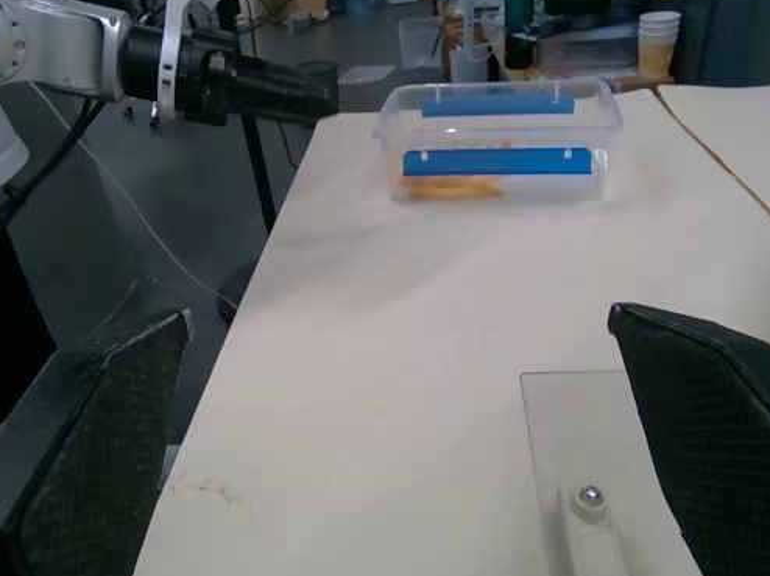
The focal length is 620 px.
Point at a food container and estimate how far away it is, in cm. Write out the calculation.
Pixel: (530, 139)
Opposite edges: (383, 148), (616, 138)
Apparent size = sqrt((616 - 383)^2 + (148 - 138)^2) = 233 px
Actual size: about 17.8 cm
Distance = focal length * actual size / apparent size = 620 * 17.8 / 233 = 47.4 cm
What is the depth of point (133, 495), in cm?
7.6
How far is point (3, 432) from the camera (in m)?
0.06
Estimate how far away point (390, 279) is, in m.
0.43
